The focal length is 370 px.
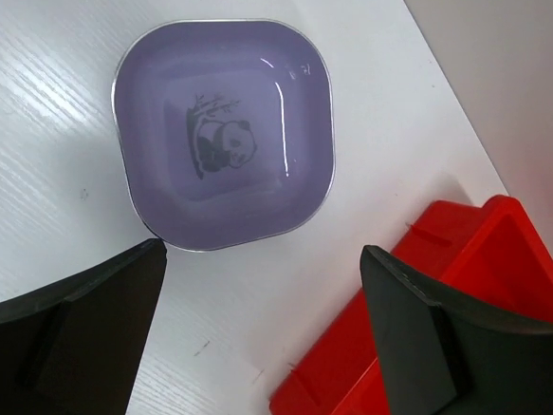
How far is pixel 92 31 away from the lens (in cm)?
22.9

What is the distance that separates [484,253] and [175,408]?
0.338m

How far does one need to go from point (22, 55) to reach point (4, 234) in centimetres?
11.1

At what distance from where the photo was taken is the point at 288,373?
0.349 m

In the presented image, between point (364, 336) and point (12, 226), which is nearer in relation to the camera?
point (12, 226)

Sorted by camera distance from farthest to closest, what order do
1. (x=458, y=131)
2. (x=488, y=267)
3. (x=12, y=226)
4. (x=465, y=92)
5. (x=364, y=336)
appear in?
(x=488, y=267), (x=458, y=131), (x=465, y=92), (x=364, y=336), (x=12, y=226)

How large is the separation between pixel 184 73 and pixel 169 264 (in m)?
0.138

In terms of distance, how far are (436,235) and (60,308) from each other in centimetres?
31.1

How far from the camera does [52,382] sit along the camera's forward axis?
77mm

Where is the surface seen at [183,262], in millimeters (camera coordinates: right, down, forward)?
(-71, 42, 285)

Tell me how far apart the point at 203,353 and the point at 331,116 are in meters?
0.216

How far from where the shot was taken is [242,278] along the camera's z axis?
1.008 feet

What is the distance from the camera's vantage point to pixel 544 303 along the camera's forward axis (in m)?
0.392

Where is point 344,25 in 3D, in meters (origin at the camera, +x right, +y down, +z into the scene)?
(0.054, -0.143, 0.291)

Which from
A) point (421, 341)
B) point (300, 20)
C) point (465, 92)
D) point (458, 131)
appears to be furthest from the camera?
point (458, 131)

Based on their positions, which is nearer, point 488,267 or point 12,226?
point 12,226

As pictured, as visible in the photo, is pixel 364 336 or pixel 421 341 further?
pixel 364 336

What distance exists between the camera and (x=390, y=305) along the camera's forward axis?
110 millimetres

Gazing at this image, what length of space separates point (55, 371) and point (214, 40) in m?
0.212

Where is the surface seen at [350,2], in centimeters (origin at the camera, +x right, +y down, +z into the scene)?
(5.8, -16.0, 28.9)

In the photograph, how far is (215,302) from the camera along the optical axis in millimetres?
303

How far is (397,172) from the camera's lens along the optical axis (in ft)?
1.128

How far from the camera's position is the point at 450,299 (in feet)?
0.286
